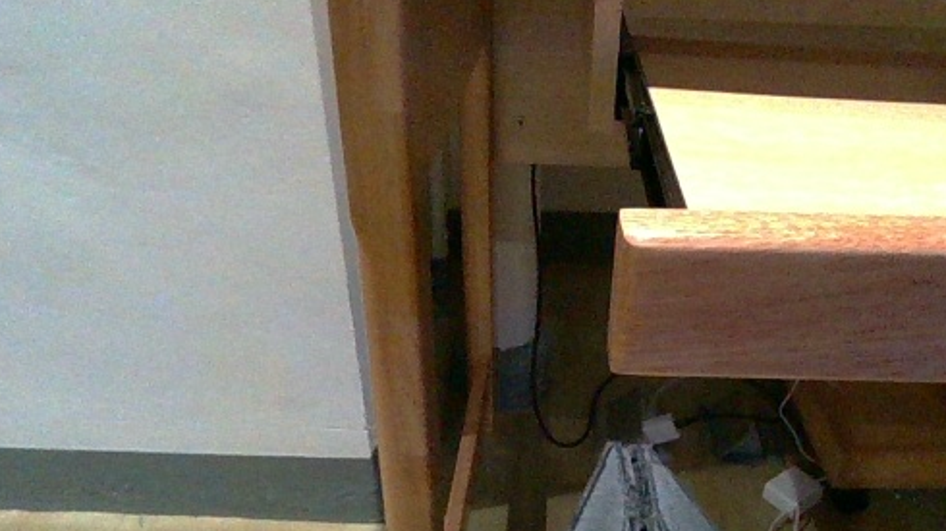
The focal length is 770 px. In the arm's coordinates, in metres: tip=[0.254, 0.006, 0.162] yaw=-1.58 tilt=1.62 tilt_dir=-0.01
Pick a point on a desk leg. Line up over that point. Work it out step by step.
Desk leg: pixel (392, 356)
Going straight down, the gripper lands: below the picture
Error right in the picture ≈ -0.108 m
Error up in the picture ≈ 0.353 m
Picture right, in the arm's axes = (cos(yaw), sin(yaw)) = (cos(-1.58), sin(-1.58)) = (-0.009, -1.000)
Picture up, in the arm's axes = (-sin(yaw), cos(yaw)) = (1.000, -0.009)
Move = error right × picture right + error up × picture up = -0.108 × (-0.009, -1.000) + 0.353 × (1.000, -0.009) = (0.354, 0.105) m
Target = tip + move = (0.254, 0.006) + (0.354, 0.105) = (0.608, 0.111) m
Length of the move = √(0.354² + 0.105²) = 0.369 m
Already lined up (within 0.02 m)? 0.369 ≥ 0.02, so no
